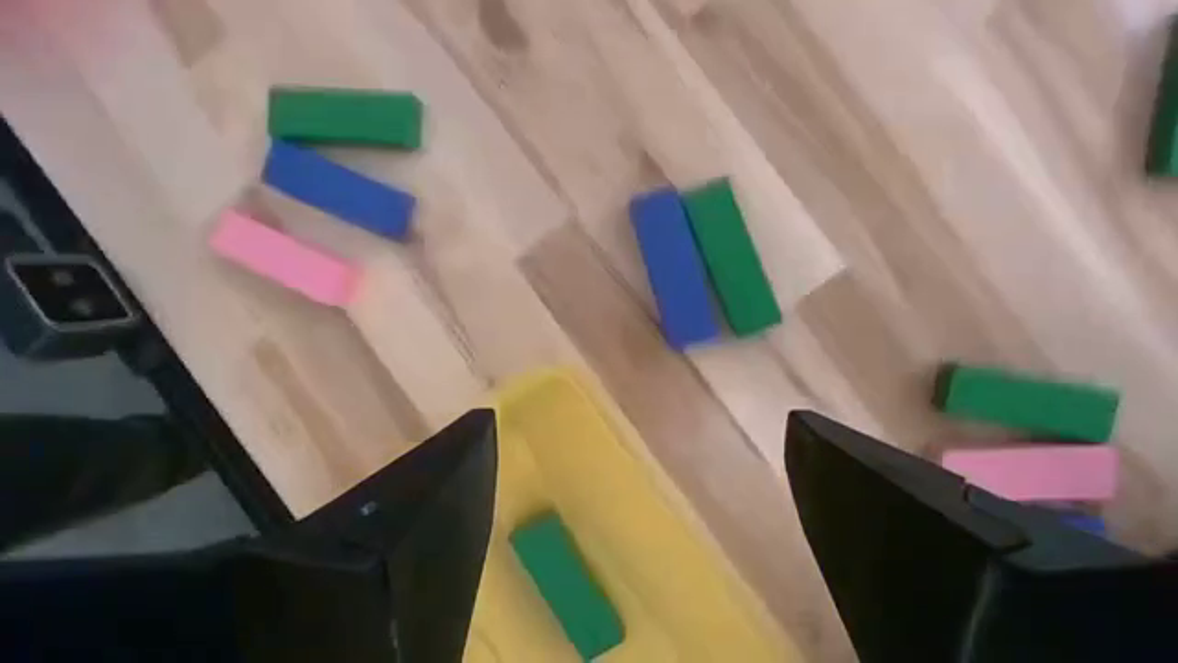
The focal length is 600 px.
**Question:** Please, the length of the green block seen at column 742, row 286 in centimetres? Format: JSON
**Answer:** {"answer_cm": 7.4}

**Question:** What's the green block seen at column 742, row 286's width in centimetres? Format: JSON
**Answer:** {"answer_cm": 2.4}

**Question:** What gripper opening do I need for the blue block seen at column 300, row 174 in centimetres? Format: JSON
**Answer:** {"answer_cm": 2.4}

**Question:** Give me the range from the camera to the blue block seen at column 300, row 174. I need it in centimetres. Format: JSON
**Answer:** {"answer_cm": 30.6}

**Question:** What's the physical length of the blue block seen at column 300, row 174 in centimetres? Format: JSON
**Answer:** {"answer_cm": 8.4}

